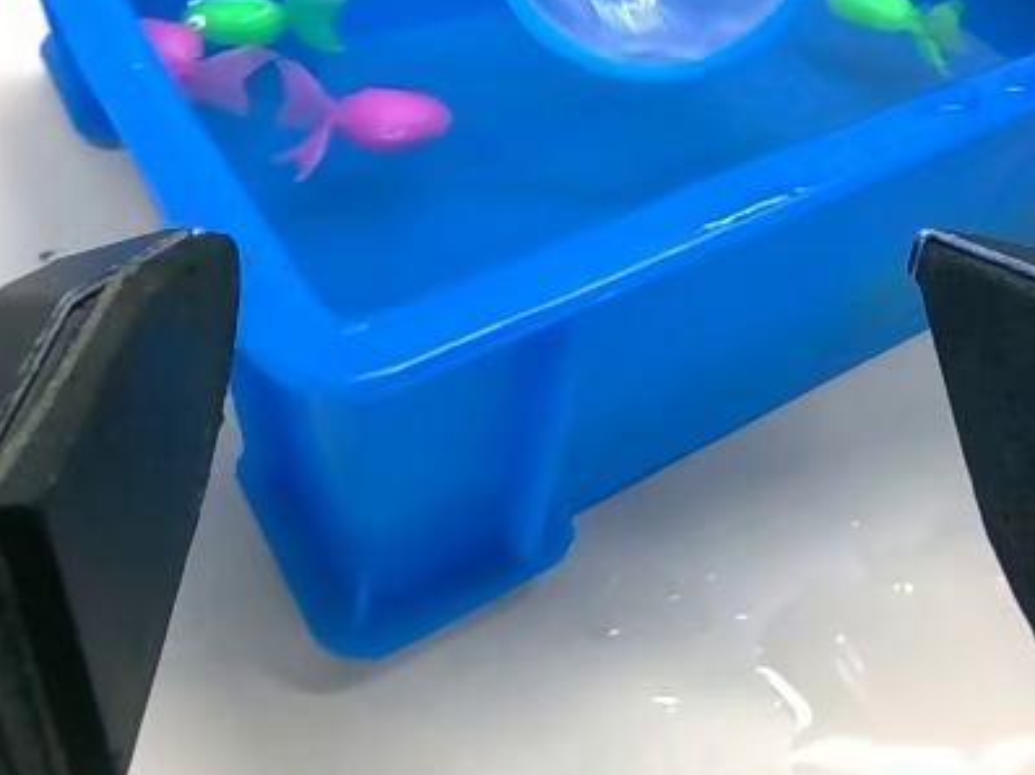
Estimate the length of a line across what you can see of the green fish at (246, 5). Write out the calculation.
Actual span ≈ 3.5 cm
Edge pixels: (189, 2), (337, 12)
Span in the image = sqrt((337 - 189)^2 + (12 - 2)^2) = 148 px
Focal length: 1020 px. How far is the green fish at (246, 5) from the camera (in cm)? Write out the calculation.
Depth = focal length * actual span / span in the image = 1020 * 3.5 / 148 = 24.1 cm
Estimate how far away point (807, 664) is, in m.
0.183
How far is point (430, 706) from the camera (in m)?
0.169
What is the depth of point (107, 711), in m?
0.066
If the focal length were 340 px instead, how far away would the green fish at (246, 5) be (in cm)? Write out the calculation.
Depth = focal length * actual span / span in the image = 340 * 3.5 / 148 = 8.0 cm
